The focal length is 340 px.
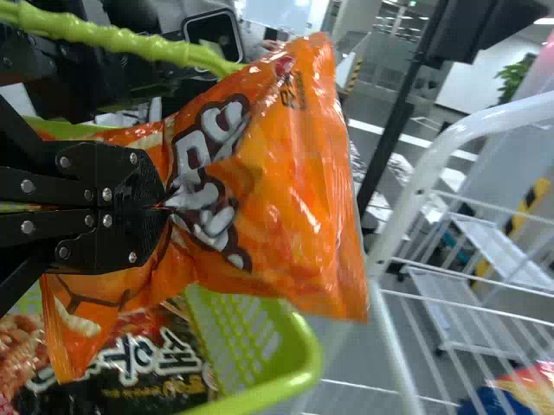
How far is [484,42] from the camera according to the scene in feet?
5.006

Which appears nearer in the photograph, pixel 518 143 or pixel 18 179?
pixel 18 179

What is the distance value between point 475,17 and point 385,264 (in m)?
1.663

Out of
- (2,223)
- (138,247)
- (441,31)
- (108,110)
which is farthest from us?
(441,31)

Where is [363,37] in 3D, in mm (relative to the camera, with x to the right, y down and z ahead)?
(342, -702, 1412)

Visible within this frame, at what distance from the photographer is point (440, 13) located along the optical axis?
1.569 meters

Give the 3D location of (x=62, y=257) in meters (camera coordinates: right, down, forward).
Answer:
(-0.073, 0.017, 0.113)

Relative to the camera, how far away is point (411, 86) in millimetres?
1756

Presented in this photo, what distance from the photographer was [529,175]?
1.756 meters

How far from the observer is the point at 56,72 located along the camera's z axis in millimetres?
226

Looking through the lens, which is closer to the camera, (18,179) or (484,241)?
(18,179)

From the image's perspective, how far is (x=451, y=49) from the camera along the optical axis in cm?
157.5

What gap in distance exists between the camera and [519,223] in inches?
69.91

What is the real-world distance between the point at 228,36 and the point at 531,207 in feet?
6.469

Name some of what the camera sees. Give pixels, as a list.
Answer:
- dark packet (147,367)
- basket (299,363)
- orange bag (278,181)

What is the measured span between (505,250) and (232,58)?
1726 millimetres

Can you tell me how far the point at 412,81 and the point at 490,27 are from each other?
1.261ft

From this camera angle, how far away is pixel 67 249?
0.374ft
